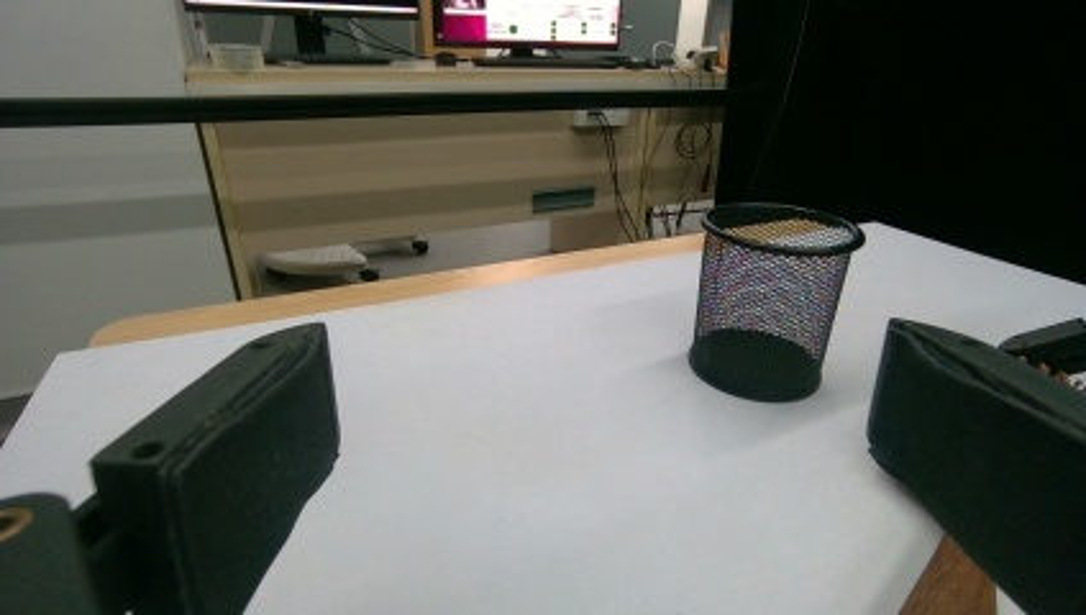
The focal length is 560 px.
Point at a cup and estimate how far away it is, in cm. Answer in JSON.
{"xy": [779, 249], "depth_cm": 29.2}
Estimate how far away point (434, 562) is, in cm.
22.3
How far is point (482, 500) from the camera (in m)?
0.254
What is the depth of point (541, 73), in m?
1.423
